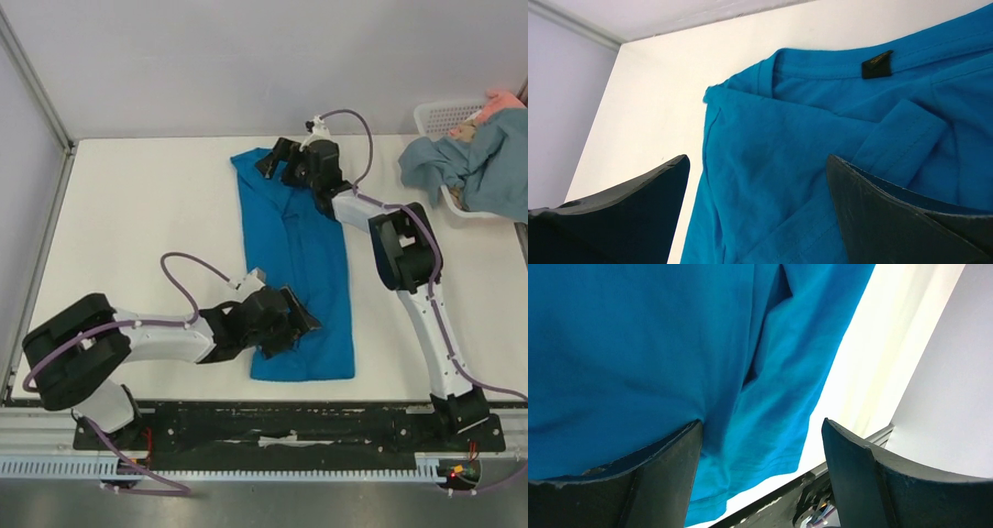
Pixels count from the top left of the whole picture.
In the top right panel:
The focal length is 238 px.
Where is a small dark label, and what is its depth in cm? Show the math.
Pixel: (877, 64)
Endpoints: (875, 56), (878, 77)
Apparent size = √((878 - 875)² + (77 - 56)²) = 21 px
Physical size ≈ 1.4 cm
Depth = focal length · physical size / apparent size = 238 · 1.4 / 21 = 15.9 cm
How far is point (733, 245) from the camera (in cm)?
18.0
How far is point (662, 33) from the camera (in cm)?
40.9
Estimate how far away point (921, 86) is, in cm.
13.2
